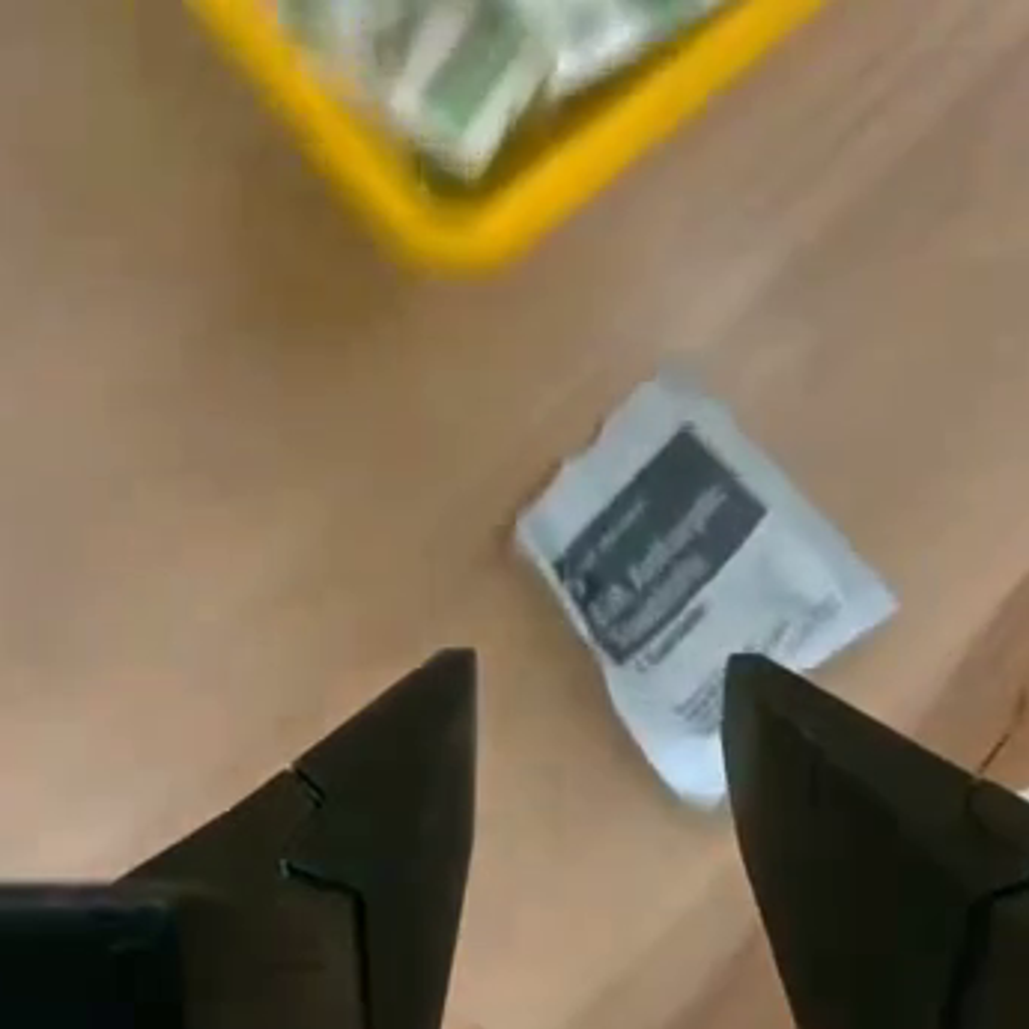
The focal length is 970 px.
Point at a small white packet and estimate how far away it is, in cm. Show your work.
Position in the image: (699, 568)
Opposite edges: (600, 666), (794, 489)
Size in pixels = √((794 − 600)² + (666 − 489)²) = 263 px
Actual size ≈ 4.3 cm
Depth = focal length × actual size / size in pixels = 970 × 4.3 / 263 = 15.9 cm
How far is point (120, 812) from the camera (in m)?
0.145
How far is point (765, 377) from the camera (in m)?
0.159
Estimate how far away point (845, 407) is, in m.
0.162
